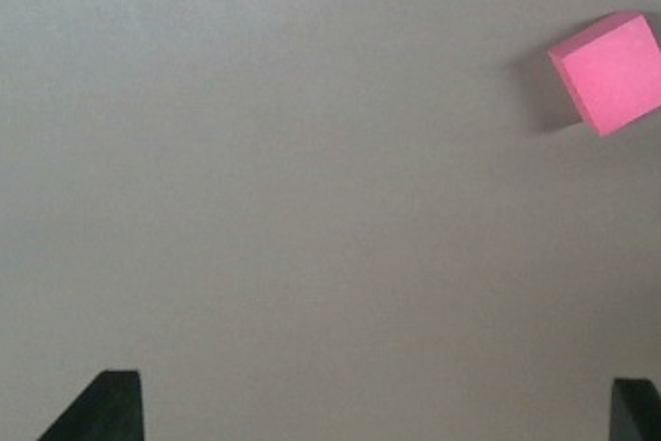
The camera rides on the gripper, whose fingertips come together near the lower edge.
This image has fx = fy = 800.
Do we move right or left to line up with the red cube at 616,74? right
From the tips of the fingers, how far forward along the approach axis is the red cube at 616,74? approximately 362 mm
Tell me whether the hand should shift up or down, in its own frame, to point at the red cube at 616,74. up
